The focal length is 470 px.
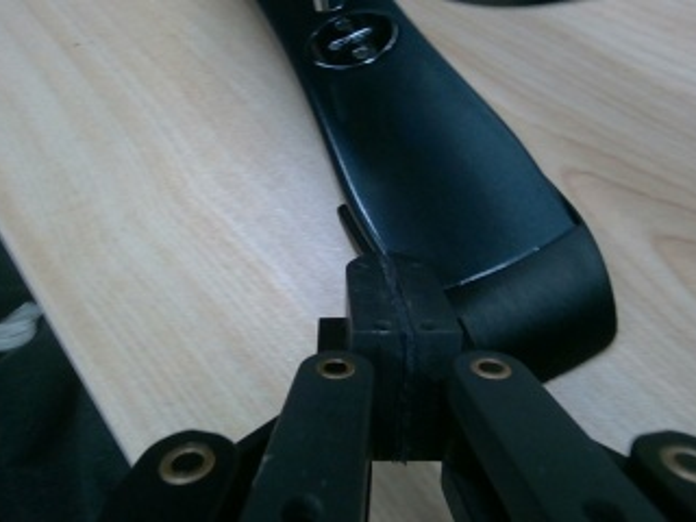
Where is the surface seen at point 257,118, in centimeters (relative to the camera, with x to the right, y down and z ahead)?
(-2.9, -4.6, 15.4)

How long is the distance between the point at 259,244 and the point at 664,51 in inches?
5.37

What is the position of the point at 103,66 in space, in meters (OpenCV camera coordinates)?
(-0.091, -0.073, 0.175)

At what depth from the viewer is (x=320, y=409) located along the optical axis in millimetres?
62

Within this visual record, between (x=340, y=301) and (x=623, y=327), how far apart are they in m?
0.07

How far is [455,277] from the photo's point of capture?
0.314ft

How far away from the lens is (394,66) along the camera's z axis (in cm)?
12.5

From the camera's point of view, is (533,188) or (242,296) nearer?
(533,188)

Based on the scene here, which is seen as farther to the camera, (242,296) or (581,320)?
(242,296)

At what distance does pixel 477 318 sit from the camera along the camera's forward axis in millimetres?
92

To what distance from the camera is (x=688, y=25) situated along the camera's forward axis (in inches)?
5.81

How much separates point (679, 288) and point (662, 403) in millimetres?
29

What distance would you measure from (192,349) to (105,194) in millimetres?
63

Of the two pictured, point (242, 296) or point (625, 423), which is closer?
point (625, 423)

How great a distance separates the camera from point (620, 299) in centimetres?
11.4

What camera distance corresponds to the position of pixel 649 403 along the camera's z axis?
4.06 inches

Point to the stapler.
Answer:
(429, 164)

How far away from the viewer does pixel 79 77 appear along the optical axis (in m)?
0.17
